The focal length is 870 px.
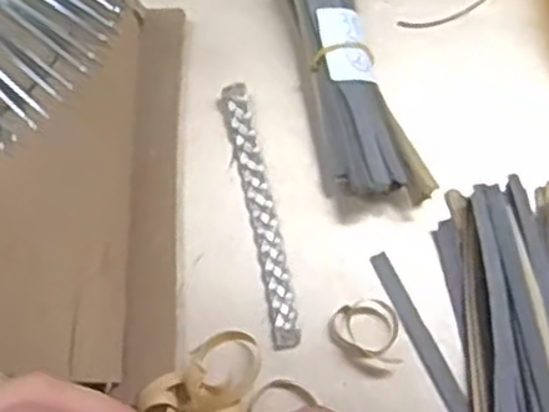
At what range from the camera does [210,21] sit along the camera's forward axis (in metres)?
0.476

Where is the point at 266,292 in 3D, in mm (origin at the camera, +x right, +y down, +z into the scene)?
(-4, 43, 435)

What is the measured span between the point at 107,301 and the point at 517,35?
10.45 inches

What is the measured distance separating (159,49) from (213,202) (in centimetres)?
8.6

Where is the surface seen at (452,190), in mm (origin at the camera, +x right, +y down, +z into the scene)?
(91, -8, 453)

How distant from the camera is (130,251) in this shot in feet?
1.397

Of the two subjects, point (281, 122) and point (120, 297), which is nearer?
point (120, 297)

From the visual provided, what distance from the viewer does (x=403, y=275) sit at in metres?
0.444

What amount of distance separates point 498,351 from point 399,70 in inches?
6.18

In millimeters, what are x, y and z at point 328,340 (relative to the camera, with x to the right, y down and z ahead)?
(27, 67, 435)

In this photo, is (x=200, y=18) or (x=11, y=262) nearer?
(x=11, y=262)

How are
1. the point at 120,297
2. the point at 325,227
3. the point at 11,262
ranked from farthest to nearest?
the point at 325,227, the point at 120,297, the point at 11,262

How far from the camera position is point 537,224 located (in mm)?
445

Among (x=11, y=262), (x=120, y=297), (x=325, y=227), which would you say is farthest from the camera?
(x=325, y=227)

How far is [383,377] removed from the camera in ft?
1.414

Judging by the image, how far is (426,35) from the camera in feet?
1.579

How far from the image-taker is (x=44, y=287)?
1.145 ft

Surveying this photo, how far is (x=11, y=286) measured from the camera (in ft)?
1.117

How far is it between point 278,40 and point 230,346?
0.556ft

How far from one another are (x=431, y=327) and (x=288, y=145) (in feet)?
0.390

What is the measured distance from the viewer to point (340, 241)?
44.8 cm

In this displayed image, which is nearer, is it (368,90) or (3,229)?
(3,229)

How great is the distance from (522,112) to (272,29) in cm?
14.2
